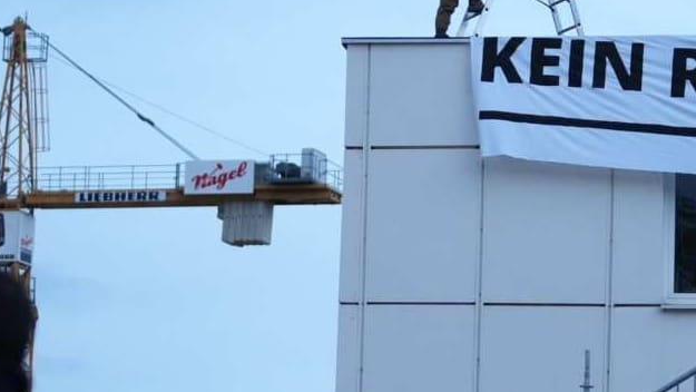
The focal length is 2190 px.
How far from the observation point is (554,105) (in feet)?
62.3

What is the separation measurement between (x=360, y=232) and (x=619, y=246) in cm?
226

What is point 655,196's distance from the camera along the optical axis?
18831mm

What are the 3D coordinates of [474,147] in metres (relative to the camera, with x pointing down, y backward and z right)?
(-0.42, -19.12, 1.11)

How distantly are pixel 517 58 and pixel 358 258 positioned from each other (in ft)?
7.30

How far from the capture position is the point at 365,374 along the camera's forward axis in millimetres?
18926

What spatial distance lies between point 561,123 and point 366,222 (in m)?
1.90

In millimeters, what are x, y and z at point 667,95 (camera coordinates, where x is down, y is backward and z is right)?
(-873, -18962, 2769)

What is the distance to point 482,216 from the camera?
18992 millimetres

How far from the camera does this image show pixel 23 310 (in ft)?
14.1

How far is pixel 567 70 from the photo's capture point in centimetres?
1911

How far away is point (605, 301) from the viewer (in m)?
18.6

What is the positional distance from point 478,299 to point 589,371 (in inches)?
46.4

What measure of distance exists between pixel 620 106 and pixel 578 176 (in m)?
0.71

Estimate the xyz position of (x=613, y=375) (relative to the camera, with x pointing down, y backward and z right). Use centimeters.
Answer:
(152, -1844, 223)

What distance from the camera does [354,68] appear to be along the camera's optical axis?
63.8 ft

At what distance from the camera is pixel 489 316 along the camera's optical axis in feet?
61.7

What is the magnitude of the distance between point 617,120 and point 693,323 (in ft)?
6.15
